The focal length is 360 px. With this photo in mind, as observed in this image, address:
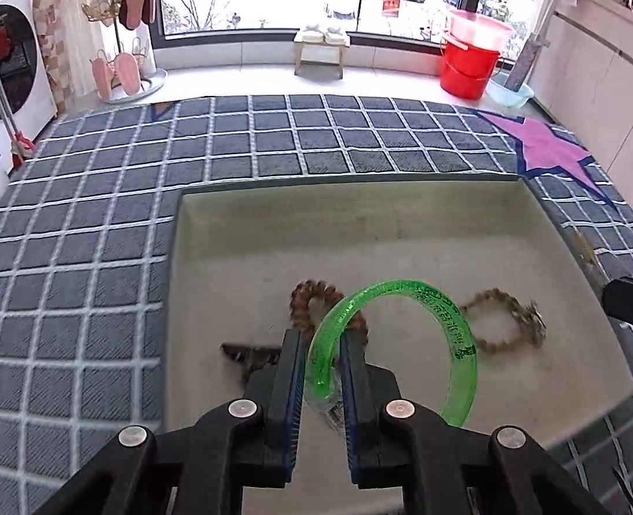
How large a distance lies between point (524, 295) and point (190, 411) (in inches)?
9.50

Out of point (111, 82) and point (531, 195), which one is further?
point (111, 82)

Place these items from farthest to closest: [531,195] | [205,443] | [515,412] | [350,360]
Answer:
[531,195] → [515,412] → [350,360] → [205,443]

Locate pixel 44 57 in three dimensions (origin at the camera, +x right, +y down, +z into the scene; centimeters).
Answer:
(-129.6, -92.7, 112.6)

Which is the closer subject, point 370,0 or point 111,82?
point 111,82

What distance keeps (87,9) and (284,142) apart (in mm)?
1657

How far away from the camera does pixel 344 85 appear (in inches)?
64.46

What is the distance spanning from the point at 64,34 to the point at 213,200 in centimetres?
176.8

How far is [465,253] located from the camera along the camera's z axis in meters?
0.258

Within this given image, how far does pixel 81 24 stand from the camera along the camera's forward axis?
1.165m

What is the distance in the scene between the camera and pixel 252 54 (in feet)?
5.605

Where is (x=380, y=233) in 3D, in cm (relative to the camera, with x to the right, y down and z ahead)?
(4.8, -1.7, 26.3)

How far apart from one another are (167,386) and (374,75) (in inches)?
76.96

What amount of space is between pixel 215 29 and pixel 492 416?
2.085 m

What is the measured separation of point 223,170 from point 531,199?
0.274 meters

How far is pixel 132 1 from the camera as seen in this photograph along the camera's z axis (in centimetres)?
109.7

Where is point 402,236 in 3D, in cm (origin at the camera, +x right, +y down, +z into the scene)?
(6.4, -1.5, 26.3)

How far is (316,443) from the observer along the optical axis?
0.556 ft

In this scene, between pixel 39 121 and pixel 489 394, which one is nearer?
pixel 489 394

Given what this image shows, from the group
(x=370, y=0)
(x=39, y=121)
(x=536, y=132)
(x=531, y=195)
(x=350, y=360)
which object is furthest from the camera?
(x=370, y=0)

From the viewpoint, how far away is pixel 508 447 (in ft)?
0.199

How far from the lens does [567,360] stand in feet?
0.668

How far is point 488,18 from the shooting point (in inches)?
58.35
